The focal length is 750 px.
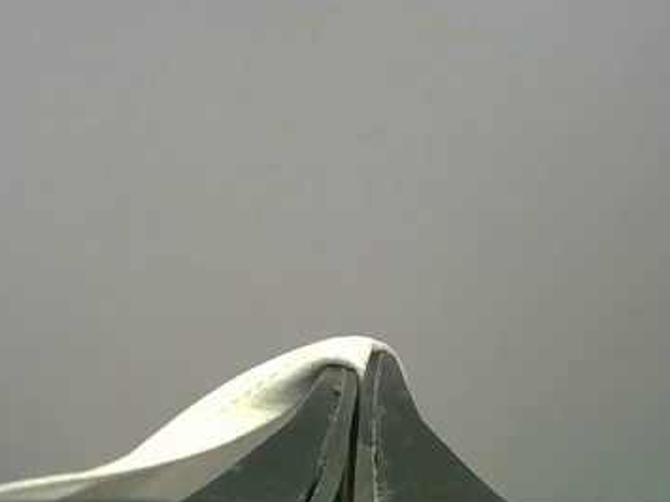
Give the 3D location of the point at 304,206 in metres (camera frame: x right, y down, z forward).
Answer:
(-0.028, -0.042, 0.716)

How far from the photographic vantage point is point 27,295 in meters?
0.812

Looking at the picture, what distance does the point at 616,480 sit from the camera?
0.787 metres

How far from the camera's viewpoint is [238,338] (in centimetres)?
79.3

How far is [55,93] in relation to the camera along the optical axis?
709 mm

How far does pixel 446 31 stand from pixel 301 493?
0.596 m

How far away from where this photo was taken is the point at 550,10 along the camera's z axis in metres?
0.608

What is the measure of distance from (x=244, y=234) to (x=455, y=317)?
0.736 ft

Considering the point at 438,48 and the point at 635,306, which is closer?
the point at 438,48

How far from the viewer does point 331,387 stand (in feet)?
0.392

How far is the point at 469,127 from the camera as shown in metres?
0.658

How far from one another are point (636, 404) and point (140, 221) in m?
0.536

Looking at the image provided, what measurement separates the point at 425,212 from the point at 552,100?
5.98 inches

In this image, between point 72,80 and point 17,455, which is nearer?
point 72,80

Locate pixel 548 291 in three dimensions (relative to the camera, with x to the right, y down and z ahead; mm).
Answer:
(207, 39, 710)

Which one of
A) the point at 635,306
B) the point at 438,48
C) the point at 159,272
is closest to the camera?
the point at 438,48

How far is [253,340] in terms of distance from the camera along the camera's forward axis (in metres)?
0.791

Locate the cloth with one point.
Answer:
(217, 421)
